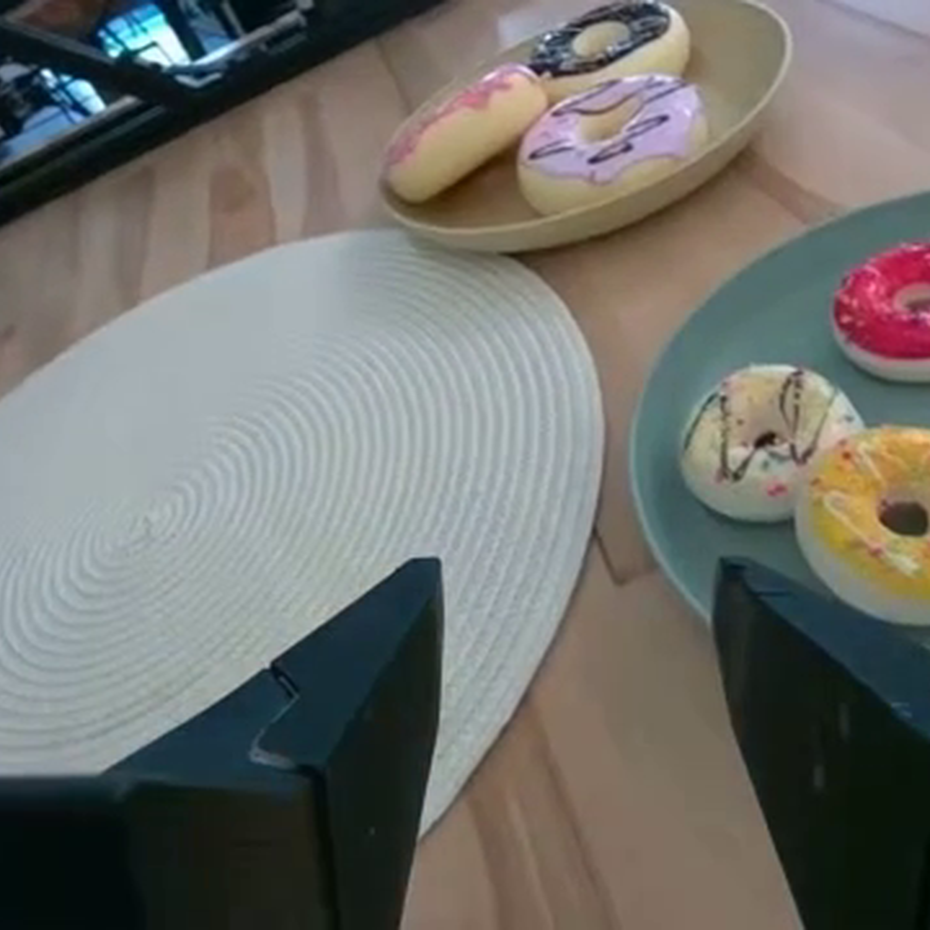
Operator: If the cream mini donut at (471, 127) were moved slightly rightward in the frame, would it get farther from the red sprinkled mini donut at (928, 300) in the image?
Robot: no
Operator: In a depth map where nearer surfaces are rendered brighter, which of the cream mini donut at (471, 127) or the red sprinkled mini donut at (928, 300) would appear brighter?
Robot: the red sprinkled mini donut
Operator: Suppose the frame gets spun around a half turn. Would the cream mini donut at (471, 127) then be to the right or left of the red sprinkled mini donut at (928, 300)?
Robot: right
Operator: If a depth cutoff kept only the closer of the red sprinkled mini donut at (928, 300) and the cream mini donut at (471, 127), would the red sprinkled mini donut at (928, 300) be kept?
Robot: yes
